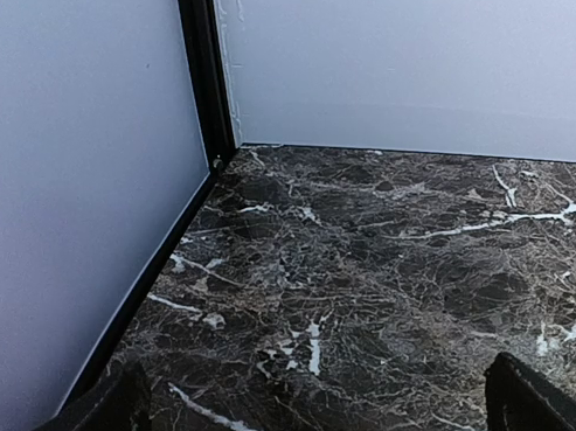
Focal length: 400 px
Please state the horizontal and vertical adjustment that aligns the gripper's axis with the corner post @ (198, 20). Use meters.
Move the gripper 0.127 meters to the left and 0.075 meters up.
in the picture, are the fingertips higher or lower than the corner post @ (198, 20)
In the picture, the fingertips appear lower than the corner post @ (198, 20).
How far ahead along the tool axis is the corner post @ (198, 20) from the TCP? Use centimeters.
About 37.4 centimeters, forward only.
